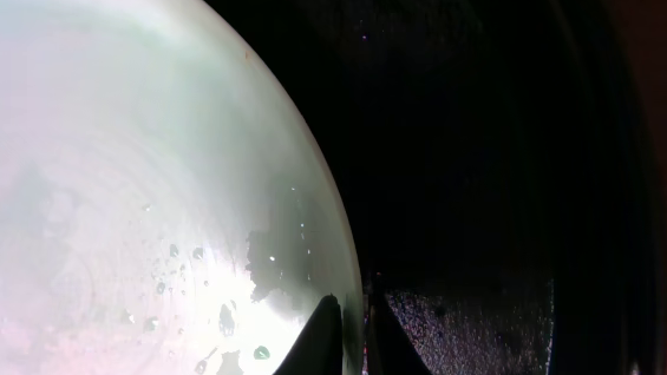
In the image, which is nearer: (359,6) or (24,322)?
(359,6)

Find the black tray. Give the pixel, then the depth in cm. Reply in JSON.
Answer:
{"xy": [479, 152], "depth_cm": 9.7}

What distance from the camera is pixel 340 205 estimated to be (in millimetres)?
102

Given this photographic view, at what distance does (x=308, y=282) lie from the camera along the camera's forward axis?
10.5 centimetres

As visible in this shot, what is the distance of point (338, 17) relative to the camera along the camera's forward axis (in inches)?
3.75

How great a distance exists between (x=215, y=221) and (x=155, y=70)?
0.043 meters

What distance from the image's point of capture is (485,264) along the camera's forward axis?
102 millimetres

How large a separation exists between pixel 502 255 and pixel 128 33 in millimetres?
114

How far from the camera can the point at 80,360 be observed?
115 mm

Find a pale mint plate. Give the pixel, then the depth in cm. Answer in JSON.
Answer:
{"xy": [126, 176], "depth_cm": 10.7}

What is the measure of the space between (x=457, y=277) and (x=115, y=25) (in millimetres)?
112

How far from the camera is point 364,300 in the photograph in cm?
10.3

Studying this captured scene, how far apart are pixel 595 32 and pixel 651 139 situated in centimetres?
3.1

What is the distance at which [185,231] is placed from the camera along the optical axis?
4.23 inches

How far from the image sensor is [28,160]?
108 mm

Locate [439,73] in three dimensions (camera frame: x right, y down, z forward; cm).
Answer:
(2.7, -2.9, 9.5)

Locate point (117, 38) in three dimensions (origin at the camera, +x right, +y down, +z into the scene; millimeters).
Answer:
(-56, -39, 100)

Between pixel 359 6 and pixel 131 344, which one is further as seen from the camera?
pixel 131 344
